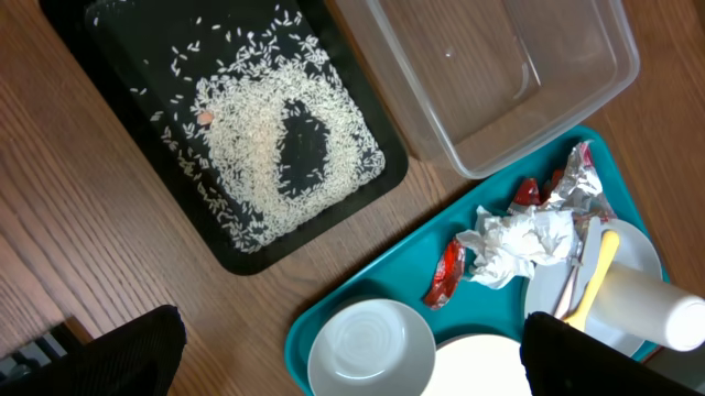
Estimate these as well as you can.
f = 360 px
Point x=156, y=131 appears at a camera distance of 31 cm.
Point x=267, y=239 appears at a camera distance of 34 cm.
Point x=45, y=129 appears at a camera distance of 30 cm.
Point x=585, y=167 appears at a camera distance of 39 cm.
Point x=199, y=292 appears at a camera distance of 34 cm.
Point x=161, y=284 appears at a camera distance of 33 cm.
